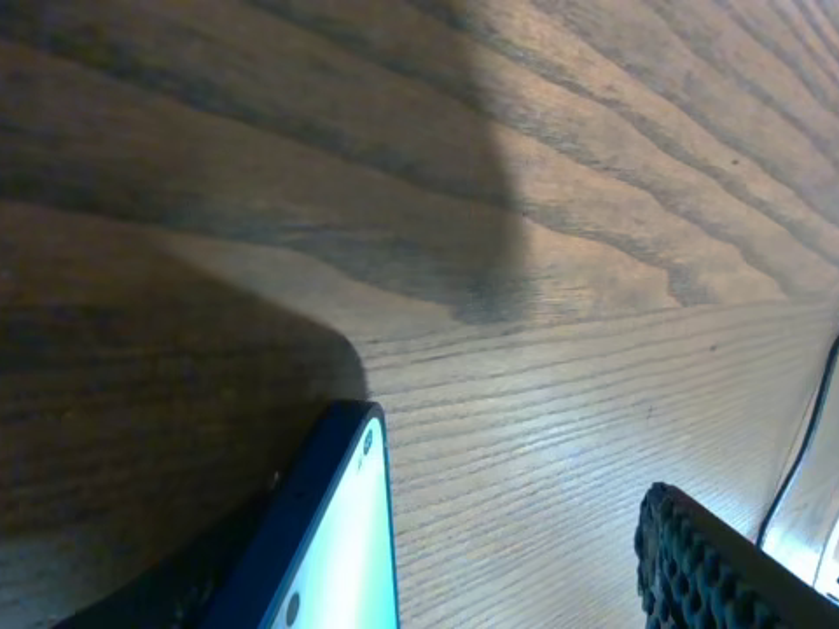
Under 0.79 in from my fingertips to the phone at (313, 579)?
no

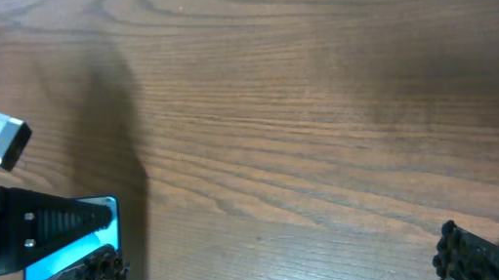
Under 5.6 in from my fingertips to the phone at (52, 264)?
no

